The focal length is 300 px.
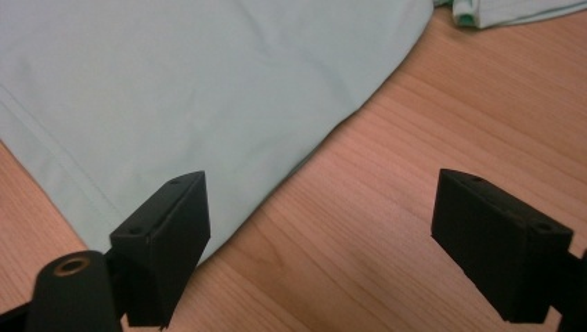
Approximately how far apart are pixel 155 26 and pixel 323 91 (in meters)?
0.120

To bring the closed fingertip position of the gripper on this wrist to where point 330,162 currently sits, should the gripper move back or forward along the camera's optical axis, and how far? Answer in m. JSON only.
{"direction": "forward", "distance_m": 0.036}

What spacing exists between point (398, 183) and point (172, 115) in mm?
121

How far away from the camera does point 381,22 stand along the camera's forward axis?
0.189 meters

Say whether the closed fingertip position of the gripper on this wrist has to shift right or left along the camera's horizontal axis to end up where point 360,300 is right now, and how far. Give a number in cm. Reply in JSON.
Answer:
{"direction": "right", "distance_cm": 1.8}

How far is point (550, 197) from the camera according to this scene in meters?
0.139

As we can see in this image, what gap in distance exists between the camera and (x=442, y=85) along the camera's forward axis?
170 millimetres

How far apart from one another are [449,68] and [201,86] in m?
0.144

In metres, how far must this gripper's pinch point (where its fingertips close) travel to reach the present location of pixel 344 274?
0.042

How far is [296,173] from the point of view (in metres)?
0.145

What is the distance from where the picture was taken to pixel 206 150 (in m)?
0.150

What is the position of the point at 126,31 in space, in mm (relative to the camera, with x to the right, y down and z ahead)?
(-107, -87, 193)

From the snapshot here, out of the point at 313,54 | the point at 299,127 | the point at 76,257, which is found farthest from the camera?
the point at 313,54

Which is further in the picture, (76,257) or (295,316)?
(295,316)

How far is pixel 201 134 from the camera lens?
0.154 metres

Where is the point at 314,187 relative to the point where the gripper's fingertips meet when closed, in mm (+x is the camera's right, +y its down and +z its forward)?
(2, 4, 30)

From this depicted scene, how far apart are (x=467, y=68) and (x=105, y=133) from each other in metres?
0.205

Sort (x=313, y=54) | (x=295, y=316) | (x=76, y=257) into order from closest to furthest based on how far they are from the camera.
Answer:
(x=76, y=257), (x=295, y=316), (x=313, y=54)

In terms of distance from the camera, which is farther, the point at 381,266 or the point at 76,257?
the point at 381,266

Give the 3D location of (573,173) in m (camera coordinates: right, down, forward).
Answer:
(0.135, 0.004, 0.144)

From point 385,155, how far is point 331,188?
33 mm

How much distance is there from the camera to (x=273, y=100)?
163 millimetres

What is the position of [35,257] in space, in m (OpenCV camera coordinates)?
(-0.111, 0.040, 0.129)

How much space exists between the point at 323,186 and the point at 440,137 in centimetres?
6.7

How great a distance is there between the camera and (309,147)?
5.89 inches

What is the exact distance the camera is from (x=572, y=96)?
0.165 m

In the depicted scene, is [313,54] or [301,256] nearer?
[301,256]
